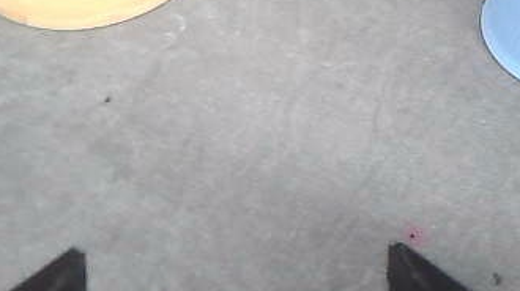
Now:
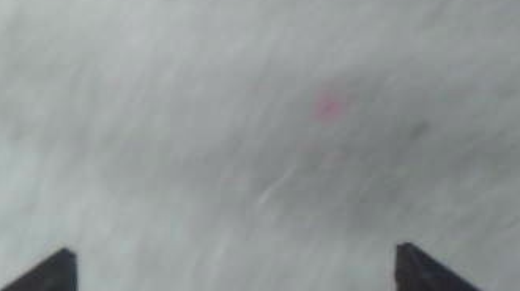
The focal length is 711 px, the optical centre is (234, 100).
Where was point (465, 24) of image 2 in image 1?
out of view
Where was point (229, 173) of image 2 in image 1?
[305, 267]
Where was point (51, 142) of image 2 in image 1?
[146, 191]
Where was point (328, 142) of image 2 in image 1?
hidden
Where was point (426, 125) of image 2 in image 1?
[502, 276]
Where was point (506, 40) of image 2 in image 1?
out of view
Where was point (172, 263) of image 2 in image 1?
out of view
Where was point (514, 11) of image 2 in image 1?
out of view
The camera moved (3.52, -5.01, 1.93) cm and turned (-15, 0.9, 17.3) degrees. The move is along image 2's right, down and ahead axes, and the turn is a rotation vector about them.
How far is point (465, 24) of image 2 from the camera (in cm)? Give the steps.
Same point in image 1: out of view, so can't triangulate
Depth ~ 29.1 cm
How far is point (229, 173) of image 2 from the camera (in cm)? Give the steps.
Same point in image 1: (305, 267)
Lens distortion: small
With the camera's turn undone = (305, 267) rotated by (15, -0.9, -17.3) degrees = (310, 54)
Shift in y = 54 - 173 = -119 px
Pixels from centre = 54 - 100 = -46 px
Depth = (focal length * move down - pixels from centre * move ahead) / shift = (711 * (-5.01) - (-46) * 1.93) / (-119) = (-3562.11 - (-88.78)) / (-119) = -3473.33 / (-119) = 29.2 cm
